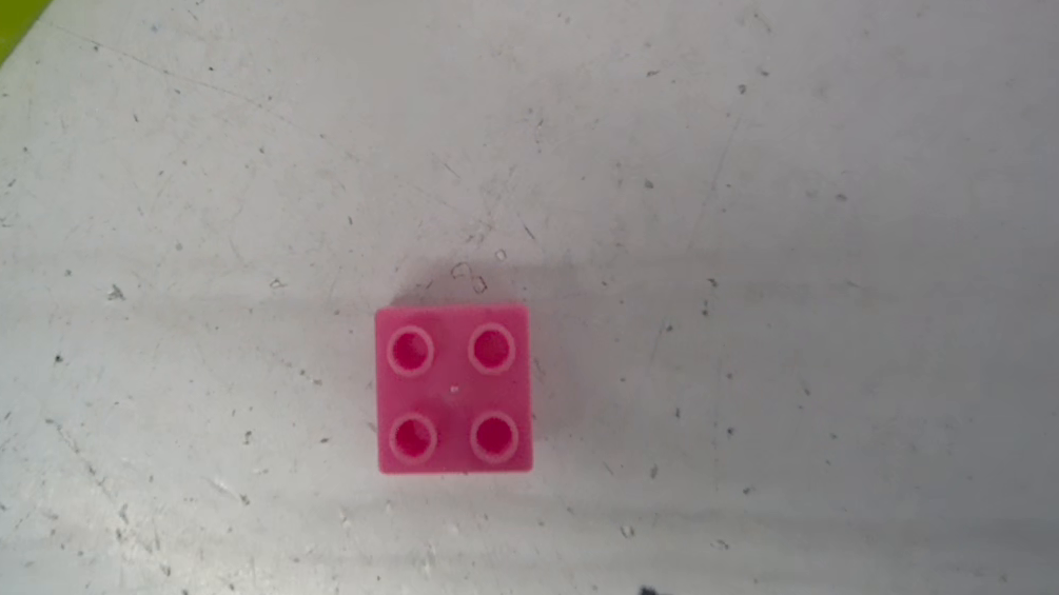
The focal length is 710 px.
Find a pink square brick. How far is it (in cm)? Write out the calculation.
Pixel: (449, 351)
Edges: (379, 391), (530, 387)
Size in pixels = sqrt((530 - 379)**2 + (391 - 387)**2) = 151 px
Physical size ~ 3.1 cm
Depth = focal length * physical size / size in pixels = 710 * 3.1 / 151 = 14.6 cm
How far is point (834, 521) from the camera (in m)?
0.16
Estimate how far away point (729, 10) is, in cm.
16.4
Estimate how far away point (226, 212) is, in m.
0.17
